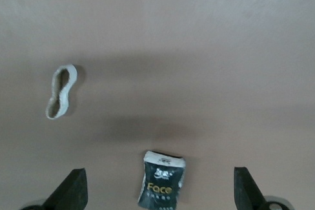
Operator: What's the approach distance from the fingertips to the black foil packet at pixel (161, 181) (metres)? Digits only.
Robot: 0.150
